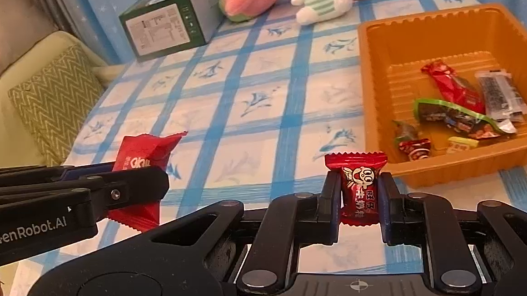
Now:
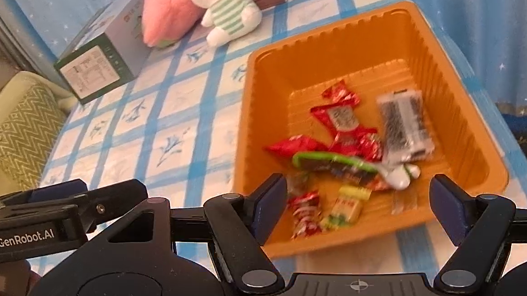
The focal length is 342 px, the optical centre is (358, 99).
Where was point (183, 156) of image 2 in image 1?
[273, 109]
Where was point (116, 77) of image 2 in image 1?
[187, 39]
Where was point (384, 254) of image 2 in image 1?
[492, 190]
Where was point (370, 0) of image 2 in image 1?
[451, 5]
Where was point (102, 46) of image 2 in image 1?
[180, 5]
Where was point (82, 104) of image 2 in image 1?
[140, 61]
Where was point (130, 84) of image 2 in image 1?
[201, 48]
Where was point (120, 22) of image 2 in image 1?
out of view
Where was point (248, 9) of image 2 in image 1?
out of view
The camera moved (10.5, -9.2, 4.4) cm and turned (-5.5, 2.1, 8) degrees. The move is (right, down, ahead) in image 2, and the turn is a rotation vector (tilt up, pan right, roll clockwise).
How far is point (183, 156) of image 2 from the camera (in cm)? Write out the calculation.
Same point in image 1: (273, 109)
Lens distortion: too large to triangulate
Estimated depth: about 42.1 cm
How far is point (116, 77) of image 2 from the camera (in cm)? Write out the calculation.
Same point in image 1: (187, 39)
Lens distortion: too large to triangulate
Estimated depth: about 60.6 cm
